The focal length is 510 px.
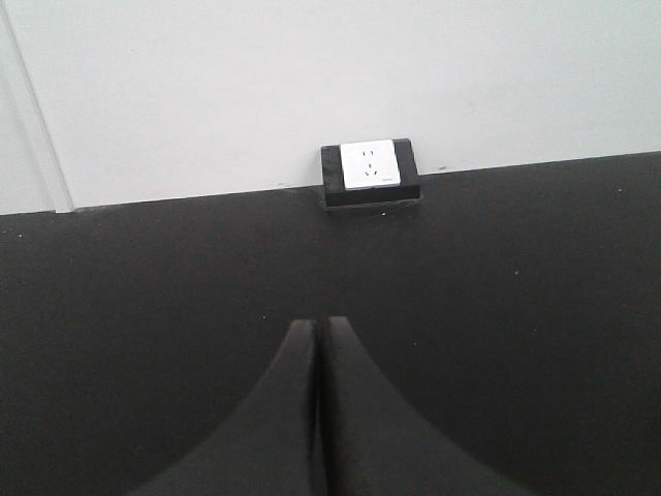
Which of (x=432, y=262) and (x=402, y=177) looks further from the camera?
(x=402, y=177)

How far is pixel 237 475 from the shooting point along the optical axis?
0.061 m

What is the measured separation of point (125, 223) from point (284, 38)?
14.33 inches

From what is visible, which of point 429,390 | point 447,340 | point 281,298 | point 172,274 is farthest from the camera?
point 172,274

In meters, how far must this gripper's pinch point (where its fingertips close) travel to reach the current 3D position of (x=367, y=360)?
0.029

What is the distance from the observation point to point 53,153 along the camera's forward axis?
80.1 cm

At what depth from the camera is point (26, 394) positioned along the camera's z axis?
47.9 cm

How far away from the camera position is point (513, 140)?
82.6 cm

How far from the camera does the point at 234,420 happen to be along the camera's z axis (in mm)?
75

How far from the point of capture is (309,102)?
2.571ft

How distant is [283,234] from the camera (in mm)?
708

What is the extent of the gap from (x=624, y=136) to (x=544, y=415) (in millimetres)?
605

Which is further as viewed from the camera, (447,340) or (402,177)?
(402,177)

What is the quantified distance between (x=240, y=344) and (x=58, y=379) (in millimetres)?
174

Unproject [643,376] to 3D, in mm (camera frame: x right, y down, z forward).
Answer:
(278, 129, 436)

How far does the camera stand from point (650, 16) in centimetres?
74.0

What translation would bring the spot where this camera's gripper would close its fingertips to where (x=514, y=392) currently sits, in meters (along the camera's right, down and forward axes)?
(0.166, 0.111, 0.312)

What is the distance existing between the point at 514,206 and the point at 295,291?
0.347 metres

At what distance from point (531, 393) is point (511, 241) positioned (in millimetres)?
252

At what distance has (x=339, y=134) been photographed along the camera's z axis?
2.660 feet

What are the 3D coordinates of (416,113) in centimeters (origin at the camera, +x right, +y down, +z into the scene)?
(15.5, -17.5, 79.9)

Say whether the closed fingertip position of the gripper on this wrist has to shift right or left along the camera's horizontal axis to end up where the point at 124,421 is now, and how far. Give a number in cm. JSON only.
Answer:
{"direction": "left", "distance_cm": 16.6}

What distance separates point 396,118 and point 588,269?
36.1 cm

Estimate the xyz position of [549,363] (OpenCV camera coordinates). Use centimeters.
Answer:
(20.7, 12.3, 45.8)

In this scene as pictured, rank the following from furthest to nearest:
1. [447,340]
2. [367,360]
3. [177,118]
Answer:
[177,118] > [447,340] > [367,360]

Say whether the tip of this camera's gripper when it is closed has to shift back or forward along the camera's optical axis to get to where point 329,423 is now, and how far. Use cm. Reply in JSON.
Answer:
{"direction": "back", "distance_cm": 2.5}
